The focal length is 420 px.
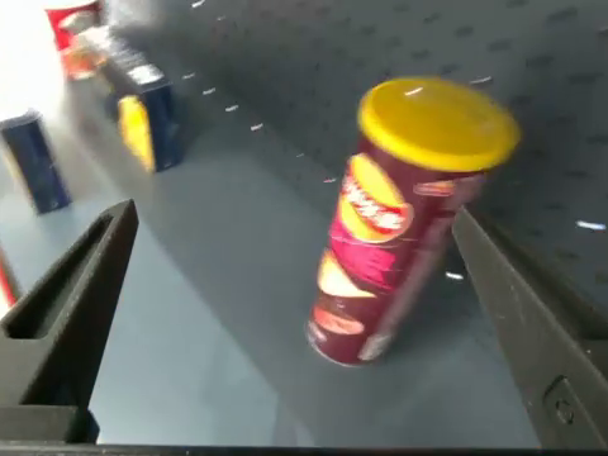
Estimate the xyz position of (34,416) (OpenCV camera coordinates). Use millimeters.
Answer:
(-41, 29, 59)

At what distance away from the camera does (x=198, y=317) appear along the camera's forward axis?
348mm

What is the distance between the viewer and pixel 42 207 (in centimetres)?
39.1

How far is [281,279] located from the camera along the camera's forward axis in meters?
0.386

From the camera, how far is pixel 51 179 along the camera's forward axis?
380 millimetres

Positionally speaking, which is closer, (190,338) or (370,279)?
(370,279)

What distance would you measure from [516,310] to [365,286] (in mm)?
179

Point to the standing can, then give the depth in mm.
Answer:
(404,228), 236 mm

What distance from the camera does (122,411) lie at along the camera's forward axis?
0.286m

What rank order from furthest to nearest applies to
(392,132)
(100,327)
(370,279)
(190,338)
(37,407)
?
(190,338)
(370,279)
(392,132)
(100,327)
(37,407)

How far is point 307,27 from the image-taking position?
37.8 centimetres

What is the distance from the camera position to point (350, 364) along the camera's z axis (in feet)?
1.099

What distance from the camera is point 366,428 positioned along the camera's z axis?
303 millimetres

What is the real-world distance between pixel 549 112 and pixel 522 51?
0.041m

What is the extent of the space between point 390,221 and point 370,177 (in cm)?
2.7

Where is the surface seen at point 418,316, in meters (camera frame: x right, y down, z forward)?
(0.103, 0.079, 0.378)

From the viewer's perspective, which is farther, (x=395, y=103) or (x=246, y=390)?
(x=246, y=390)
